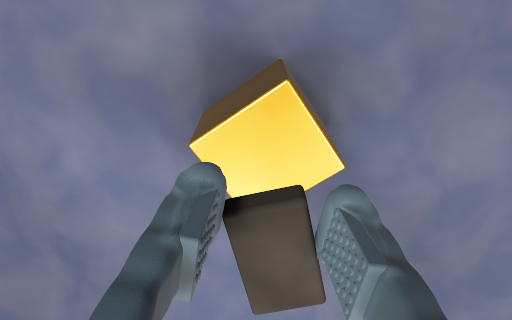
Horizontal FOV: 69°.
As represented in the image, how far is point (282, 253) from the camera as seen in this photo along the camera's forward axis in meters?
0.134

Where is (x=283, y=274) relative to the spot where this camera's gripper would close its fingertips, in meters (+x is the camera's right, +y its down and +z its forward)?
(0.005, 0.024, 0.004)

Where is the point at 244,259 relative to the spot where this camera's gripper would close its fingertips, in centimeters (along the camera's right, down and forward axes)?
(-1.0, 1.8, 0.0)

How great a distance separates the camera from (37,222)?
0.946 feet

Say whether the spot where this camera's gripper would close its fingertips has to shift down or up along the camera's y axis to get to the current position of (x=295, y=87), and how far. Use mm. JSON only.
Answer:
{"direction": "up", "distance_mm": 55}

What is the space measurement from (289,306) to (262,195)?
0.157 ft

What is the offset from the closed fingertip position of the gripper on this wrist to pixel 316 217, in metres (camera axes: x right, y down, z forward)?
(0.041, 0.026, 0.151)

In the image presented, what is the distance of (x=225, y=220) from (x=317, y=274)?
1.63 inches

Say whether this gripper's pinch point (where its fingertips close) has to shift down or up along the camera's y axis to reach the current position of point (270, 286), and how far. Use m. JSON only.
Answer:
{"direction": "down", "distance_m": 0.030}

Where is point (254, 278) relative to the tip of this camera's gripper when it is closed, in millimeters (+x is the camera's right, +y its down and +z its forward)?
(-6, 26, 4)

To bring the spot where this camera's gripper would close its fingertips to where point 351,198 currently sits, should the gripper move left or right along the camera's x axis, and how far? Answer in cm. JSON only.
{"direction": "right", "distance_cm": 2.6}

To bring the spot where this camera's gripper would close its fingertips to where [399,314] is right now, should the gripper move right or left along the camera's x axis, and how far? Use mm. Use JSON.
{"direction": "right", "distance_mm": 29}

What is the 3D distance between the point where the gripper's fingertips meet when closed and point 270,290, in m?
0.032

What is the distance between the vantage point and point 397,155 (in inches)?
10.39

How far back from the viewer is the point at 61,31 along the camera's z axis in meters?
0.229

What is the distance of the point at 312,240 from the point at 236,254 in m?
0.028

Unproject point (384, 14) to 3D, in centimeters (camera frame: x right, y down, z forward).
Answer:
(7.8, -8.8, 22.5)

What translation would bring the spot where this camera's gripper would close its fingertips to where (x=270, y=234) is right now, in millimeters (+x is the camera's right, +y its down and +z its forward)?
(-1, 8, -4)

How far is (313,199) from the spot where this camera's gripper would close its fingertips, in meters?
0.150

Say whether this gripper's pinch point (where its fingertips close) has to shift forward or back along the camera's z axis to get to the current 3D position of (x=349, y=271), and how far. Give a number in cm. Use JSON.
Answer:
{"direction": "back", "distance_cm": 2.7}
